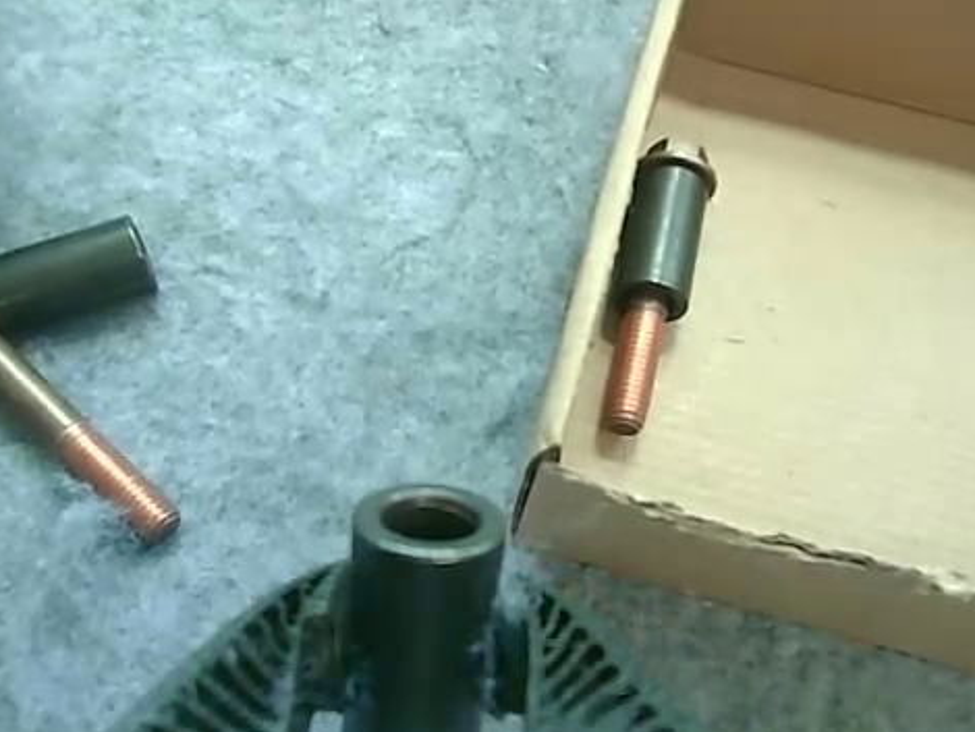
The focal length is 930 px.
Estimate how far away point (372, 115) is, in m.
0.246
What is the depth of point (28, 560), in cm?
19.2
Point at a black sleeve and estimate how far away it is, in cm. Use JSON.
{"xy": [428, 685], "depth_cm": 11.6}
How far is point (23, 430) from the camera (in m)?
0.204
